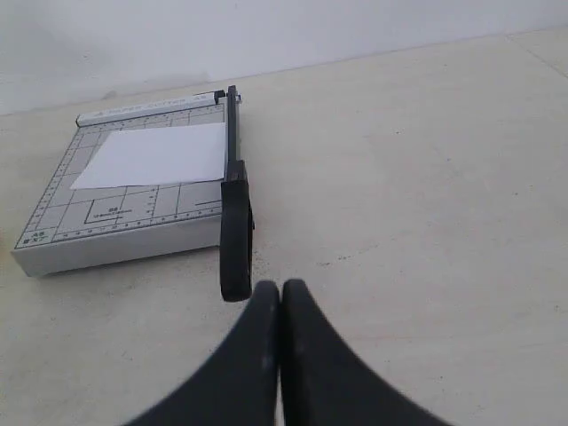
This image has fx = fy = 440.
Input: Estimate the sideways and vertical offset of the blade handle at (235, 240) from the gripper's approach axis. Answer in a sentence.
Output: In the end effector's frame, pointing the fingers straight at the blade handle at (235, 240) calls for a shift of 2.9 centimeters left and 5.9 centimeters down.
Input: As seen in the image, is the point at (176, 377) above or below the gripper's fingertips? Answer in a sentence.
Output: The point at (176, 377) appears below the gripper's fingertips in the image.
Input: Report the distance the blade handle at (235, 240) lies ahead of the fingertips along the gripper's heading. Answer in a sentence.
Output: Moving straight along its axis, the tool tip reaches the level of the blade handle at (235, 240) after 16.1 centimeters.
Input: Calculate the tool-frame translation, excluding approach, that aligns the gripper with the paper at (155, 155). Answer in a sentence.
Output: The in-plane displacement from the gripper axis to the paper at (155, 155) amounts to 12.2 centimeters left and 4.5 centimeters down.
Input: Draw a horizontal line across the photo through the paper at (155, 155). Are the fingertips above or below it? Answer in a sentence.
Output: The fingertips appear below the paper at (155, 155) in the photo.
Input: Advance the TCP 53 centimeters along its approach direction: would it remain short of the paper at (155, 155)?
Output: No
